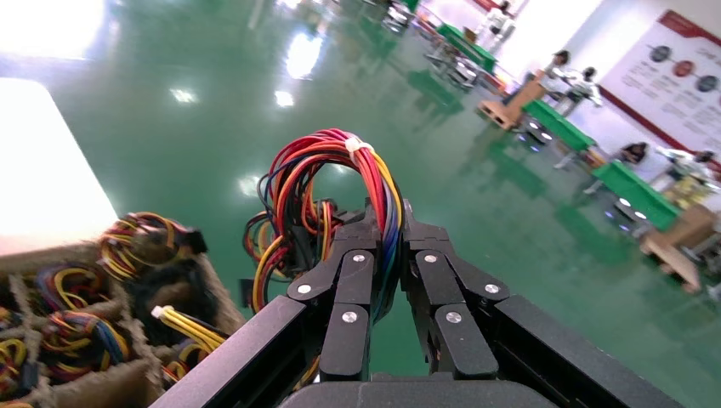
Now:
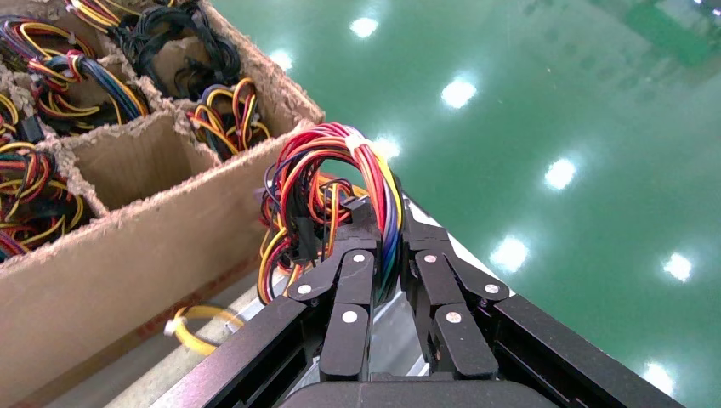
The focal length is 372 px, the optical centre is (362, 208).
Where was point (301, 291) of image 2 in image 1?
on the gripper
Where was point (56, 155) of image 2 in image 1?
[42, 404]
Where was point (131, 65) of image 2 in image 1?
[129, 309]
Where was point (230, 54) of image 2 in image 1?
[209, 303]
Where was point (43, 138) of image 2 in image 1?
[36, 384]
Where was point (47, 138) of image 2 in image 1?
[39, 385]
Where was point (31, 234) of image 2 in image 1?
out of view
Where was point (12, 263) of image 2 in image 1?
out of view
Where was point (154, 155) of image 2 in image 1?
[121, 391]
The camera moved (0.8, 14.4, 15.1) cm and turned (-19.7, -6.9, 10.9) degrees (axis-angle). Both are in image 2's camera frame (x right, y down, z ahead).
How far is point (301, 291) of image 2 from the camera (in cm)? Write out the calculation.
Match in image 1: it moves with the camera, so can't triangulate
Estimated depth ≈ 10.0 cm
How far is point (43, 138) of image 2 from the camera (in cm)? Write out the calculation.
Match in image 1: (36, 384)
Lens distortion: small
Corrected for the turn = (36, 384) rotated by (19.7, 6.9, -10.9) degrees = (157, 280)
Shift in y = 280 - 138 = 142 px
Pixels from centre = 280 - 208 = 72 px
Depth = (focal length × move down - pixels from centre × move ahead) / shift = (372 × 14.4 - 72 × 15.1) / 142 = (5356.8 - 1087.2) / 142 = 4269.6 / 142 = 30.1 cm
